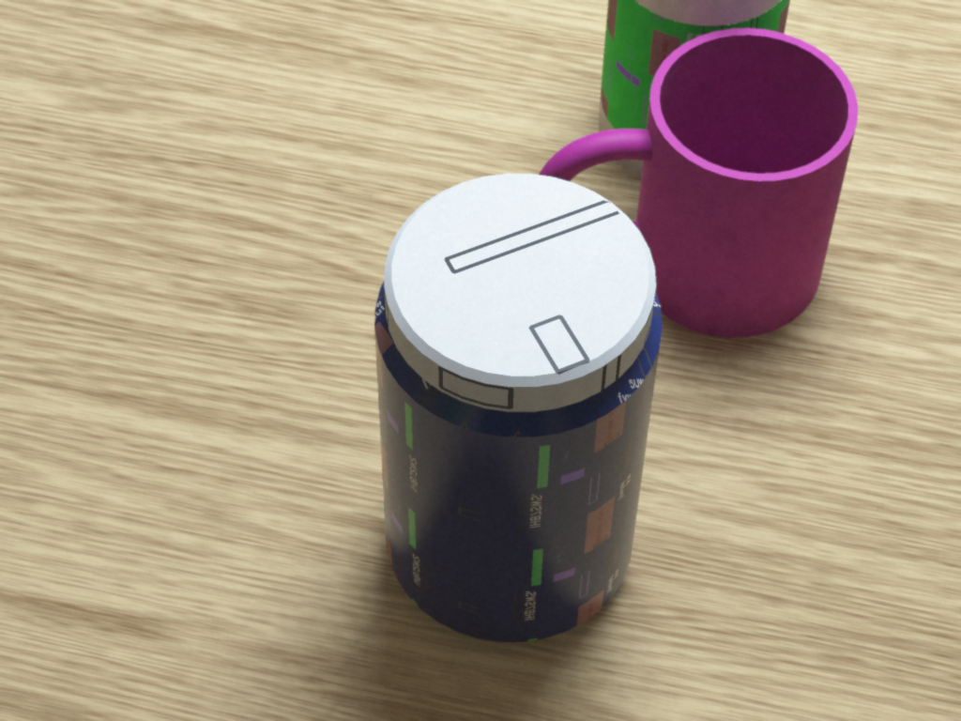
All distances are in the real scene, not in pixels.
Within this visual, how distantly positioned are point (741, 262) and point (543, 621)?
13.7 centimetres

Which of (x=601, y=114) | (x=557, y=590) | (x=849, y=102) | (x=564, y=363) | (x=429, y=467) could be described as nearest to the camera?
(x=564, y=363)

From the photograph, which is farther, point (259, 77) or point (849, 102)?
point (259, 77)

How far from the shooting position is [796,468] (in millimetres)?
658

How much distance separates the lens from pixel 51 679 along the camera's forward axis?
0.612m

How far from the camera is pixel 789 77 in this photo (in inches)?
26.40

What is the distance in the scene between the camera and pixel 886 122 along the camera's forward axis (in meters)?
0.748

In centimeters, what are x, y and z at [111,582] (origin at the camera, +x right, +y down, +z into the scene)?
(-11.4, 6.9, 63.1)

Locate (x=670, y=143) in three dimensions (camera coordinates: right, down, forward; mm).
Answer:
(59, -67, 633)

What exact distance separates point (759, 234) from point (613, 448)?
5.07 inches

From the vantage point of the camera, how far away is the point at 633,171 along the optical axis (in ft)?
2.395

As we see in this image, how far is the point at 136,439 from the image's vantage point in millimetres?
663

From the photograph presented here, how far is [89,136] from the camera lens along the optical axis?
740 millimetres

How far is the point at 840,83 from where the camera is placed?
25.57 inches

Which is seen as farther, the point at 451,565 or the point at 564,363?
the point at 451,565

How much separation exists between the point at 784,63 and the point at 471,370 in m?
0.210

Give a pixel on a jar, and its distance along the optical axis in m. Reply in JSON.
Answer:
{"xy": [514, 403], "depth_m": 0.517}

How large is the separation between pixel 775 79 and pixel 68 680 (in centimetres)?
29.7
